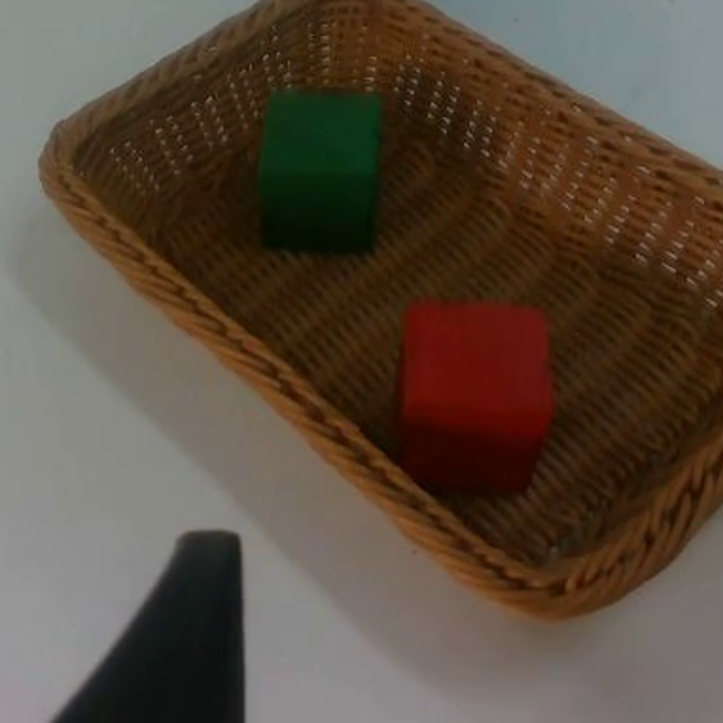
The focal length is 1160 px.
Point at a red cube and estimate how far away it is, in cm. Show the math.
Position in the image: (477, 358)
Opposite edges: (473, 488), (478, 303)
Apparent size = sqrt((478 - 473)^2 + (488 - 303)^2) = 185 px
Physical size ≈ 6.7 cm
Depth = focal length * physical size / apparent size = 1160 * 6.7 / 185 = 42.0 cm
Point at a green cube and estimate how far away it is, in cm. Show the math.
Position in the image: (317, 175)
Opposite edges: (315, 250), (321, 93)
Apparent size = sqrt((321 - 315)^2 + (250 - 93)^2) = 157 px
Physical size ≈ 6.8 cm
Depth = focal length * physical size / apparent size = 1160 * 6.8 / 157 = 50.2 cm
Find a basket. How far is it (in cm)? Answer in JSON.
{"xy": [708, 315], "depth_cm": 46.5}
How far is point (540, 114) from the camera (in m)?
0.49
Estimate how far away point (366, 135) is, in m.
0.48
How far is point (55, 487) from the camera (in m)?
0.46
